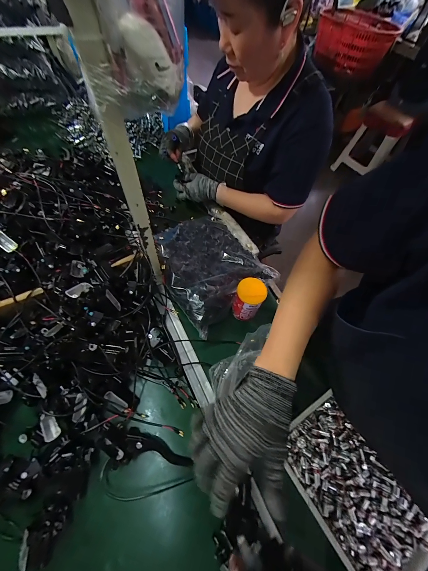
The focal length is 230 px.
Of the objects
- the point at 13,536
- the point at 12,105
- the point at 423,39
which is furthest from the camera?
the point at 423,39

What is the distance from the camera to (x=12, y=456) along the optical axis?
41.4cm

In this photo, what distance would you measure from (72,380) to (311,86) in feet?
2.673

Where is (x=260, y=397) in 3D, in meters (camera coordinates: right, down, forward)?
(0.056, 0.133, 0.273)

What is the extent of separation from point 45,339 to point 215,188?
552 millimetres

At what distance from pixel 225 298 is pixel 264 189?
1.109 ft

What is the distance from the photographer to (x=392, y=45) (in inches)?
60.33

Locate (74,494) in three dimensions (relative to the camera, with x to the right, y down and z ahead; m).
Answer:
(-0.243, 0.363, 0.398)

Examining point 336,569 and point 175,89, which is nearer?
point 175,89

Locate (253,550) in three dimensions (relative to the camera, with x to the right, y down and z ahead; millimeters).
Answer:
(42, 278, 240)

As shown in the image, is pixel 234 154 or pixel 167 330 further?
pixel 234 154

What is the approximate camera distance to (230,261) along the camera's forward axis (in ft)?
1.976

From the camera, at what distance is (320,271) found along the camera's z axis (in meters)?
0.319

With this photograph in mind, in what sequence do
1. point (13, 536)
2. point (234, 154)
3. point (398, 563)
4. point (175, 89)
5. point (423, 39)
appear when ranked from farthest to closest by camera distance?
point (423, 39) > point (234, 154) > point (13, 536) > point (398, 563) > point (175, 89)

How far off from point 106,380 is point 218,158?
637 mm

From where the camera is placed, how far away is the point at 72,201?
602mm

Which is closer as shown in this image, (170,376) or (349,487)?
(349,487)

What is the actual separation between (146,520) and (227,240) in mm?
694

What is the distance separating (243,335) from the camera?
1.869 ft

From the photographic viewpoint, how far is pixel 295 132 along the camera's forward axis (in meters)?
0.547

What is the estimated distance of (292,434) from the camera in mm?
415

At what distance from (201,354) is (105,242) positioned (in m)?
0.389

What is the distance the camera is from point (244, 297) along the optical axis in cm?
49.8
